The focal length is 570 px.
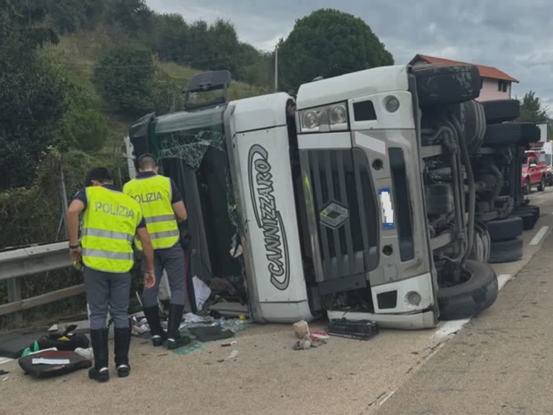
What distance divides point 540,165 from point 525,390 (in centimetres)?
2498

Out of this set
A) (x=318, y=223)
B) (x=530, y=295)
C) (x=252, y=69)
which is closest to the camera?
(x=318, y=223)

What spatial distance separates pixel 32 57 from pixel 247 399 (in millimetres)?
21017

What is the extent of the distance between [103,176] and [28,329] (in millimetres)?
2322

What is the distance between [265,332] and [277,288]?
0.41 m

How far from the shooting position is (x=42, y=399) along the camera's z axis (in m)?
3.91

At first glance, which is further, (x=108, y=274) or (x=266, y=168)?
(x=266, y=168)

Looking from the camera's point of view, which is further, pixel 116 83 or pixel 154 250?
pixel 116 83

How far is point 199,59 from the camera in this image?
54236mm

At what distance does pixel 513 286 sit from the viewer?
6.57 meters

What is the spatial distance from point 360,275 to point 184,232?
175 cm

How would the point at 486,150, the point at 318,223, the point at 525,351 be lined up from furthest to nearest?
1. the point at 486,150
2. the point at 318,223
3. the point at 525,351

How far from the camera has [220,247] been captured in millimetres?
5745

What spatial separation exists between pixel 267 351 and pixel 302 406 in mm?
1176

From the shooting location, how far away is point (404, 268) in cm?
481

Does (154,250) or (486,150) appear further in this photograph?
(486,150)

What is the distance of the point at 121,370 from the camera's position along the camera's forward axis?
169 inches

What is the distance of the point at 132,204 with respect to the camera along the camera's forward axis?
442 cm

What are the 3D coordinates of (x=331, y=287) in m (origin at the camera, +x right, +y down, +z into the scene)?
(0.50, 0.72, 5.14)

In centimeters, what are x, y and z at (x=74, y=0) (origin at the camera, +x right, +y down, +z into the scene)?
(-1650, -1692, 4709)

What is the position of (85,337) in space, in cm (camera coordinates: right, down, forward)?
(-166, 113, 502)

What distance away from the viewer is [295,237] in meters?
5.17

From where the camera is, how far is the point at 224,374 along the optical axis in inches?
166
